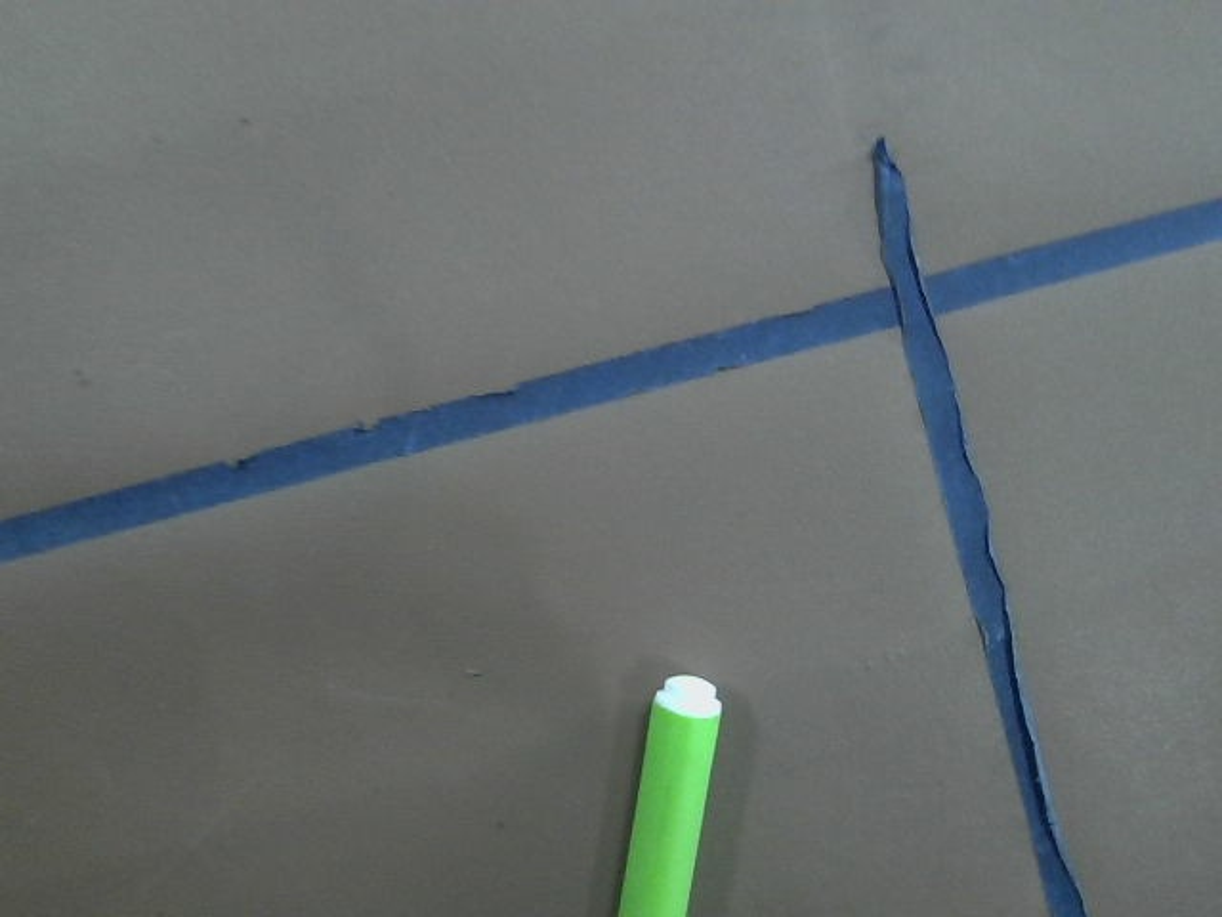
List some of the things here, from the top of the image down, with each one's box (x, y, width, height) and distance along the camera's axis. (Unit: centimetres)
blue tape strip: [874, 139, 212, 778], 21.6 cm
blue tape strip: [0, 201, 1222, 363], 21.4 cm
green marker: [619, 674, 103, 243], 20.6 cm

